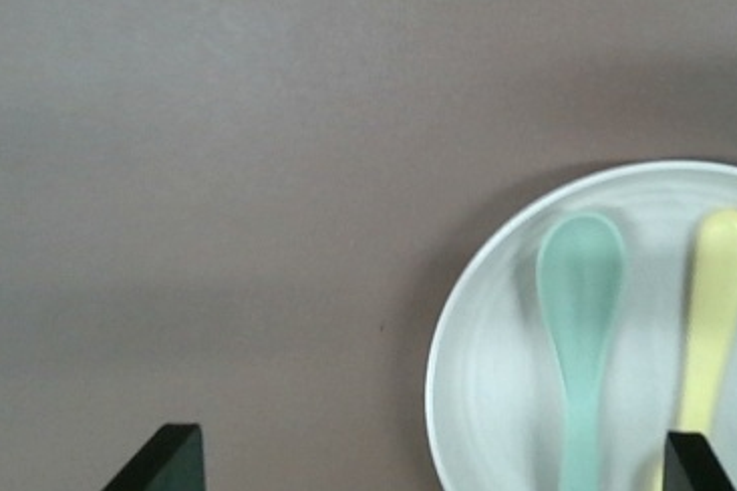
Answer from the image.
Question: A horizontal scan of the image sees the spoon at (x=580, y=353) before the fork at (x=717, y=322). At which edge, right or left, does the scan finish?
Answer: right

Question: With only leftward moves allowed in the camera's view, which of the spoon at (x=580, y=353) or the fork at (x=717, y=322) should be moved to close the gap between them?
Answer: the fork

